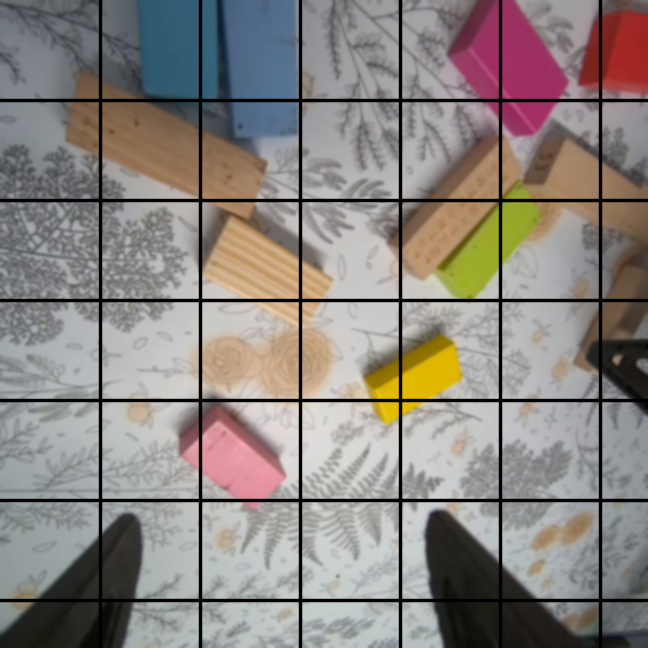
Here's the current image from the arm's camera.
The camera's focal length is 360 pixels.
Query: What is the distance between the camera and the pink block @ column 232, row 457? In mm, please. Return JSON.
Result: {"answer_mm": 201}
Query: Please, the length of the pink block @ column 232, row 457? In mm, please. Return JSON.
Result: {"answer_mm": 63}
